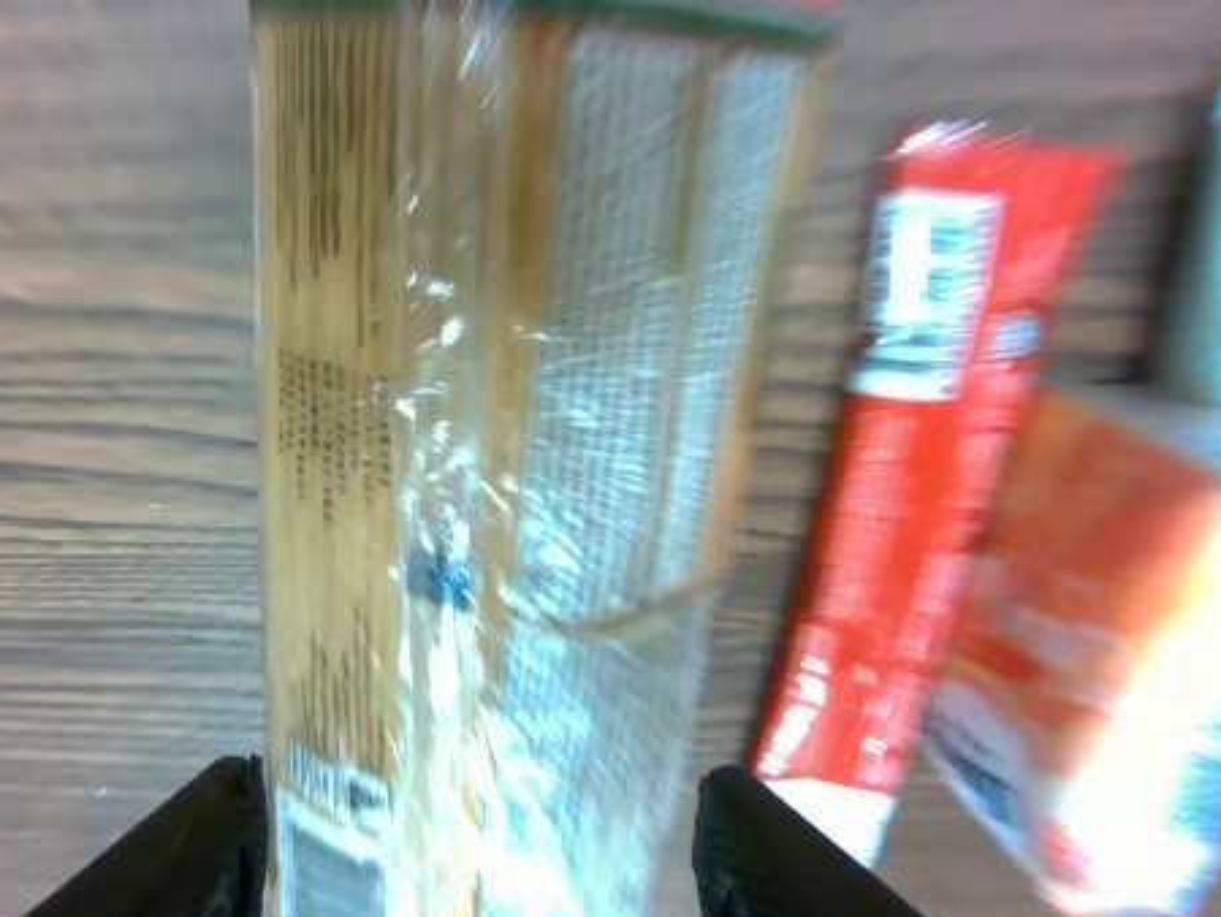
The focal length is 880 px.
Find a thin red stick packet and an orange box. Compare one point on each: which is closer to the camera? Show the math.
Thin red stick packet: at (989, 204), depth ~ 13.7 cm
Orange box: at (1168, 530), depth ~ 11.6 cm
Compare the depths: 11.6 < 13.7
Closer to the camera: orange box
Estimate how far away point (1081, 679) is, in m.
0.129
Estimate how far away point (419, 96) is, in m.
0.104
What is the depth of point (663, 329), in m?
0.116
